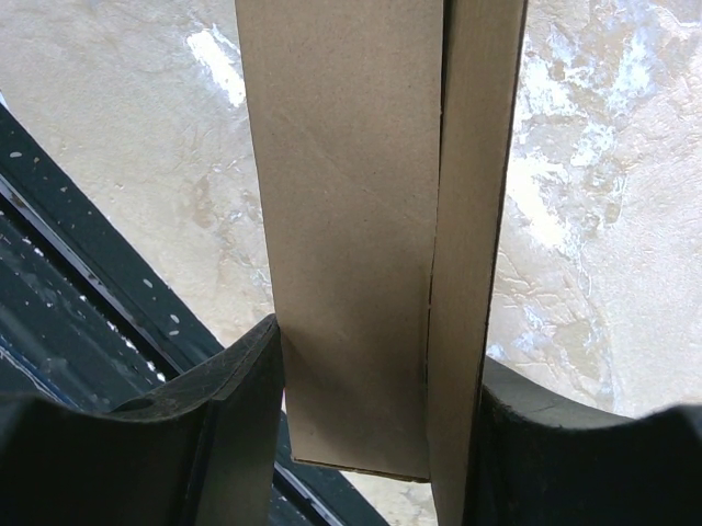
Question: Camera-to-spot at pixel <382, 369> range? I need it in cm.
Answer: Depth: 12.7 centimeters.

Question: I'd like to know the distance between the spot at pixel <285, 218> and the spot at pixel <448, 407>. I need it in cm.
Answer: Just about 6.2 centimeters.

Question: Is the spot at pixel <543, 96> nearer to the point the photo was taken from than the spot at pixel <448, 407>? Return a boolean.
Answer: False

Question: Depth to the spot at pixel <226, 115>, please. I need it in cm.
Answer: Estimated at 19.7 centimeters.

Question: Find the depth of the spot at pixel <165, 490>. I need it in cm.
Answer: It's roughly 5.7 centimeters from the lens.

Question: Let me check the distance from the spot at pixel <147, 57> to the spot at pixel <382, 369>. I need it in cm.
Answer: Best guess: 17.2 centimeters.

